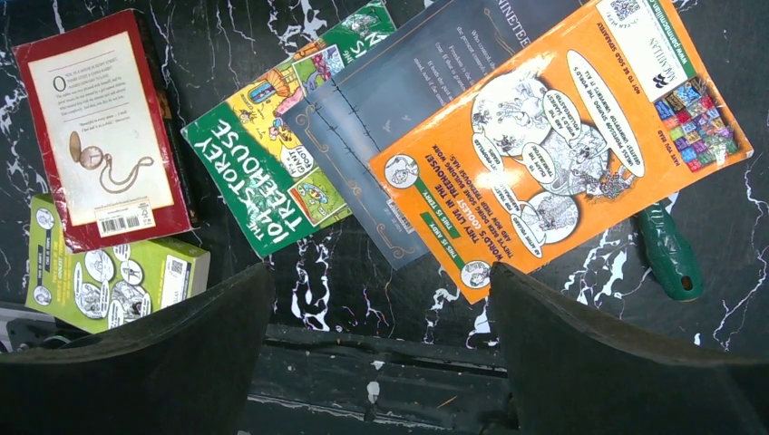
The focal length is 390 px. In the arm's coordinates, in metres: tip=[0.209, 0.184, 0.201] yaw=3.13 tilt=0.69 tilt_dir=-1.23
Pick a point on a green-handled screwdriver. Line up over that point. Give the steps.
Green-handled screwdriver: pixel (670, 258)
Spot straight below the gripper: (421, 205)
Offset right in the picture ≈ 0.172 m
Offset up in the picture ≈ -0.039 m
Picture right, in the arm's axes = (cos(yaw), sin(yaw)) = (cos(3.13), sin(3.13)) = (-1.000, 0.012)
Picture up, in the arm's axes = (-sin(yaw), cos(yaw)) = (-0.012, -1.000)
Move = offset right · picture right + offset up · picture up = 0.172 · (-1.000, 0.012) + (-0.039) · (-0.012, -1.000) = (-0.172, 0.041) m
Target = tip + move = (0.209, 0.184) + (-0.172, 0.041) = (0.037, 0.225) m
Distance to move = √((-0.172)² + 0.041²) = 0.177 m
Already lined up (within 0.02 m)? 0.177 ≥ 0.02, so no
